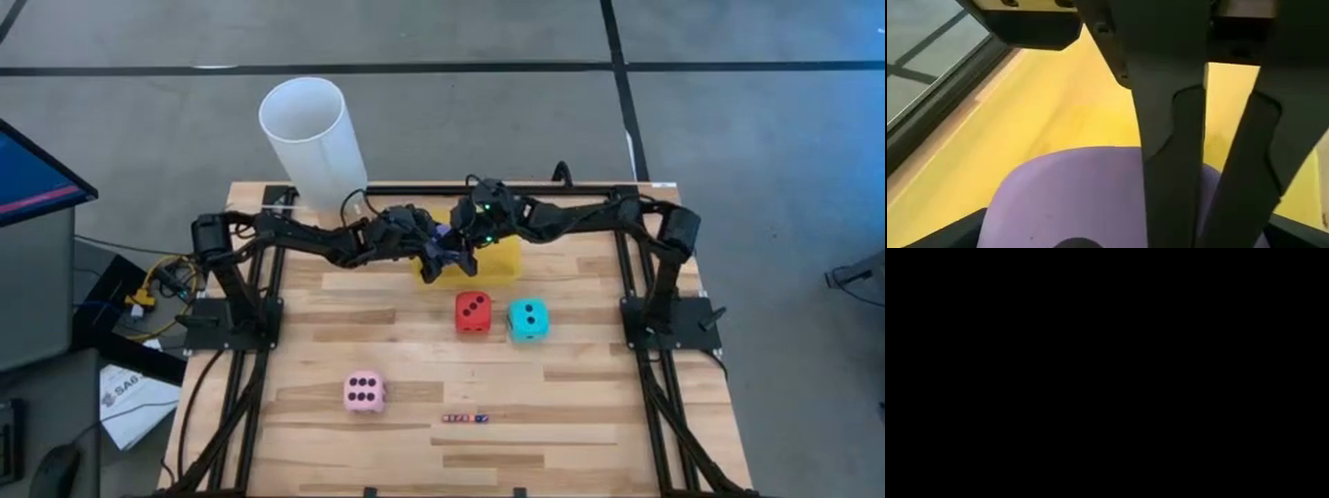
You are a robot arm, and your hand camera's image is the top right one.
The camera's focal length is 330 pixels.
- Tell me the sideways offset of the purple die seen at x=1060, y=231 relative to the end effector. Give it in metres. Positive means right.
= -0.017
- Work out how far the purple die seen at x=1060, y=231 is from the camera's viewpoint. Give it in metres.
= 0.076
